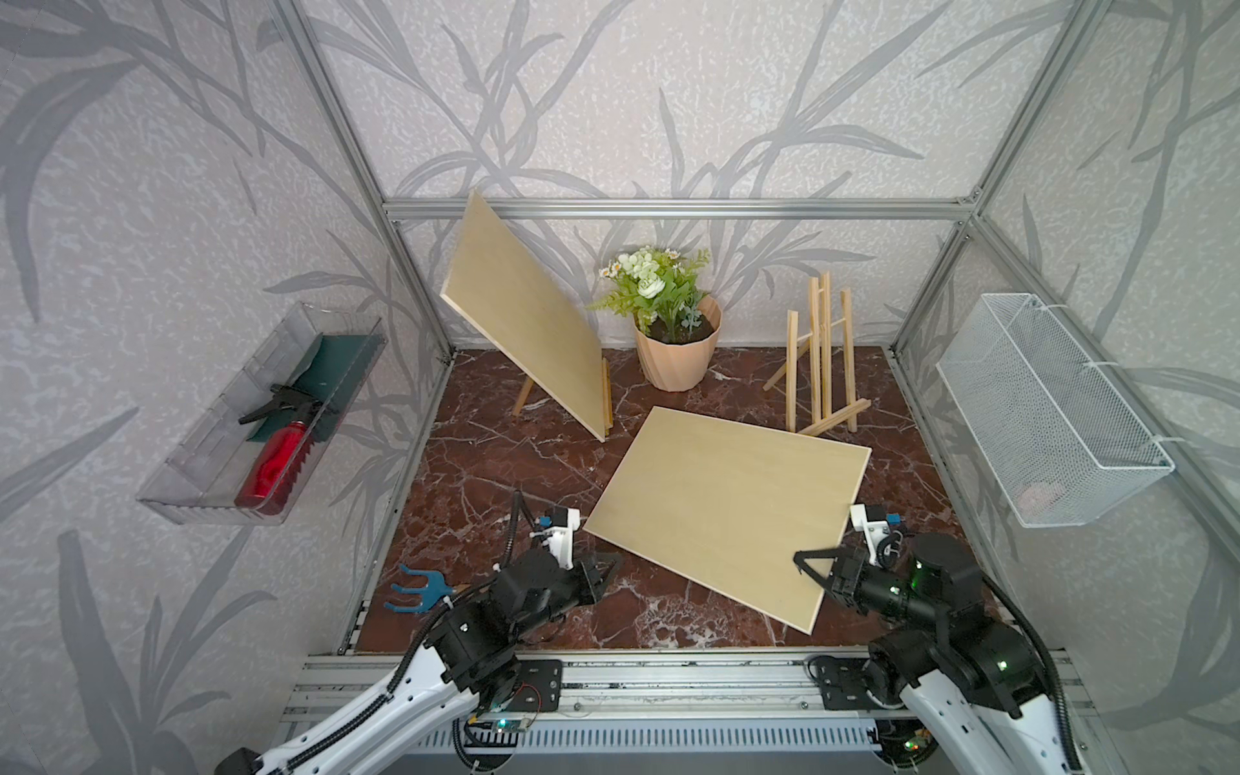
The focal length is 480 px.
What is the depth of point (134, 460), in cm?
52.6
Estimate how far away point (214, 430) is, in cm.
61.6
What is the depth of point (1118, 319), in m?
0.698
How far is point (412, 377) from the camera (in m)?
1.125
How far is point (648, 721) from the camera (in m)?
0.726
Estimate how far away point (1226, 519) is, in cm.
53.8
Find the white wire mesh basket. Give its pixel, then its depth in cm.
(1075, 451), 61.7 cm
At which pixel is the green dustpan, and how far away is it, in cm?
(328, 381), 72.6 cm
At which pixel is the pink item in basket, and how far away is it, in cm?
(1033, 498), 72.7 cm
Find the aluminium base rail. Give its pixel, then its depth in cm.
(615, 714), 73.3 cm
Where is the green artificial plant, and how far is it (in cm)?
(663, 289), 93.3 cm
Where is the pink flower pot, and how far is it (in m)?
(667, 367), 1.040 m
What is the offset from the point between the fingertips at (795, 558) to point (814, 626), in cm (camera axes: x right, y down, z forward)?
0.8, 7.2, -5.8
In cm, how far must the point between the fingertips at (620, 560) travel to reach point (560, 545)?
11.2
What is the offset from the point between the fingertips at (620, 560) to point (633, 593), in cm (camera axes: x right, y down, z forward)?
1.8, 8.7, 7.5
